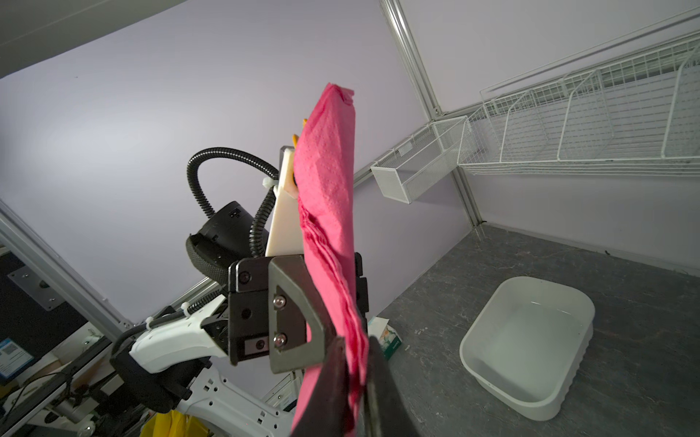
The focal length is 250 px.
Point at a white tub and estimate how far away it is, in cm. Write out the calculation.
Location: (523, 345)
Edges: (500, 399), (551, 282)
Size in the image = sqrt((551 - 500)^2 + (399 - 282)^2) = 128 px
Physical size: about 24.9 cm
Distance = focal length * physical size / size in the image = 250 * 24.9 / 128 = 48.6 cm
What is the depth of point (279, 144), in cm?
67.4
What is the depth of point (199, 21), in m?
0.582
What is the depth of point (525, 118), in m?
0.576
